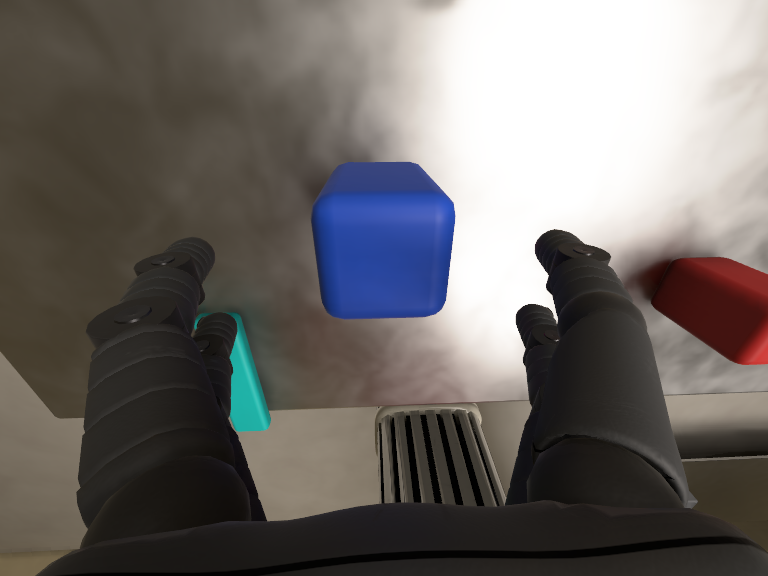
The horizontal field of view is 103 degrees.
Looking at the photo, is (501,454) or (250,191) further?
(501,454)

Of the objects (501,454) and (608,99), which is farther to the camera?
(501,454)

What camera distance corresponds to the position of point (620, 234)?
26.4 cm

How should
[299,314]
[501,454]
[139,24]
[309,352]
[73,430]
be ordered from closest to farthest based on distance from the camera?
1. [139,24]
2. [299,314]
3. [309,352]
4. [501,454]
5. [73,430]

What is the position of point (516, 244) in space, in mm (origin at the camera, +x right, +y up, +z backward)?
(116, 38, -265)

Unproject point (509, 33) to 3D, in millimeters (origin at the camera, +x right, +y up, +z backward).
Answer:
(79, 161, -192)

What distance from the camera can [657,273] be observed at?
28.6cm

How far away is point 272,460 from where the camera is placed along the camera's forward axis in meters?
1.840

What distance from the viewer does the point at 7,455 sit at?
1711 millimetres

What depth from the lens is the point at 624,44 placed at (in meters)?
0.197

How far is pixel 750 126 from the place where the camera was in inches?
8.85

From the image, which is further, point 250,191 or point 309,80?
point 250,191

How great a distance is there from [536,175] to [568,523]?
0.828 ft

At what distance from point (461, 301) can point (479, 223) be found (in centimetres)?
7.7

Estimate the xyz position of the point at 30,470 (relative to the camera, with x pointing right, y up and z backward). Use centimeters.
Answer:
(-208.4, -107.6, -179.0)

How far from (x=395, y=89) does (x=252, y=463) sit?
2189mm

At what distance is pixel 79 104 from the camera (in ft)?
0.659

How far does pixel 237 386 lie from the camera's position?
31.2cm

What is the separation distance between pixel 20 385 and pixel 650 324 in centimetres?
235.4

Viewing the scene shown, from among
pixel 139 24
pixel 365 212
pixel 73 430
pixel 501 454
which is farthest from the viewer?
pixel 73 430

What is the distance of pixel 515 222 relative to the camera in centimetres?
25.5

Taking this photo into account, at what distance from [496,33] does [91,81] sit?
0.260 metres
